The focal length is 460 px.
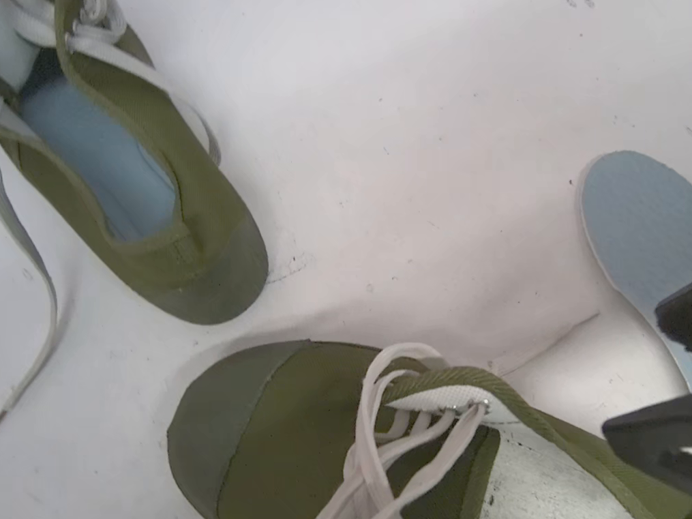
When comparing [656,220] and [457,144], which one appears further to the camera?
[457,144]

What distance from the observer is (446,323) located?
25.2 cm

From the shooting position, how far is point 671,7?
1.093ft

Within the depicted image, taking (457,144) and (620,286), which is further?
(457,144)

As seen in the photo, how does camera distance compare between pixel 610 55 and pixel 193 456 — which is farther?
pixel 610 55

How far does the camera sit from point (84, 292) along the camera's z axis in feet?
0.941

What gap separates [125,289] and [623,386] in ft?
0.940

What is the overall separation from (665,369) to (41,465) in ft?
1.106

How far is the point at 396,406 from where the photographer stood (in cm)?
16.4

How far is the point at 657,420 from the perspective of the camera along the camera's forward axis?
99 millimetres

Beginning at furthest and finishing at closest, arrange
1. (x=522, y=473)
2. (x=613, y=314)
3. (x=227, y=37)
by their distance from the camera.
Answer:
(x=227, y=37), (x=613, y=314), (x=522, y=473)

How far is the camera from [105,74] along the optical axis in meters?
0.249

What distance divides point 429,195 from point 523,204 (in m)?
0.057

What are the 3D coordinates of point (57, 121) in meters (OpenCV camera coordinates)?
(-0.145, -0.062, 0.263)

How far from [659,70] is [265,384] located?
315 millimetres

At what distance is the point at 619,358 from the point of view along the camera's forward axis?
23.1 cm

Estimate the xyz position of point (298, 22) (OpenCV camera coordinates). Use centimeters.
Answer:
(-3.1, -15.5, 36.2)

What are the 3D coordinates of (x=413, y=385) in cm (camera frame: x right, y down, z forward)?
(2.4, 4.2, 15.4)

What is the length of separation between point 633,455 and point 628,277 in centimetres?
16.3

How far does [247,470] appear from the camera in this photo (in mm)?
193

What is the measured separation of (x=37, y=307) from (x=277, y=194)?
15.4 cm

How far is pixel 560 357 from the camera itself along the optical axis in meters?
0.234

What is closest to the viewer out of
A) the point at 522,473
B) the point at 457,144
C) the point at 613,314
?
the point at 522,473
